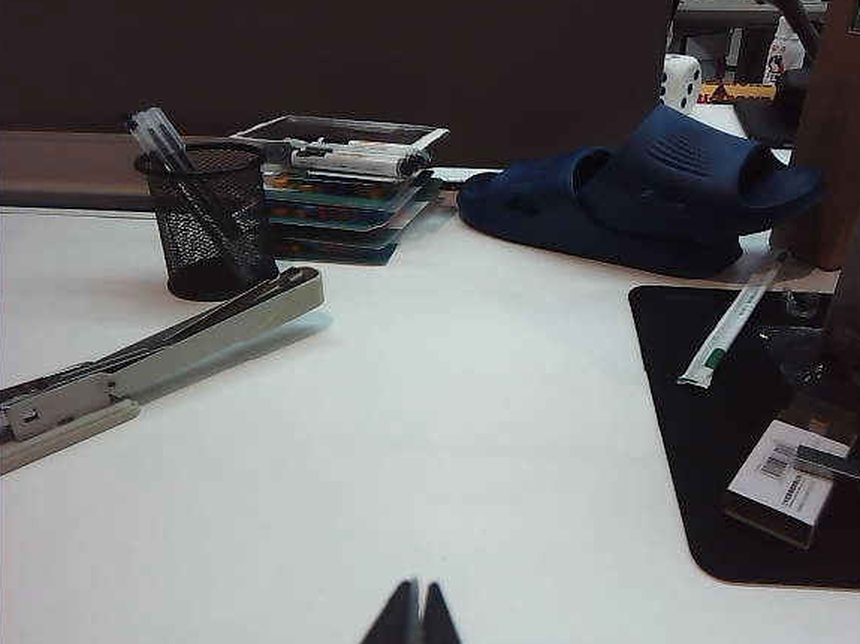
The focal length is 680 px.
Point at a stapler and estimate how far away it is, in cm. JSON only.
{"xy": [53, 411], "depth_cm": 36.1}
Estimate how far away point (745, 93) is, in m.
1.188
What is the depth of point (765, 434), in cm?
34.7
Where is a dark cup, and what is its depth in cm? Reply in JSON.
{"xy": [210, 206], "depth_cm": 49.5}
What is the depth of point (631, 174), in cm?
54.9
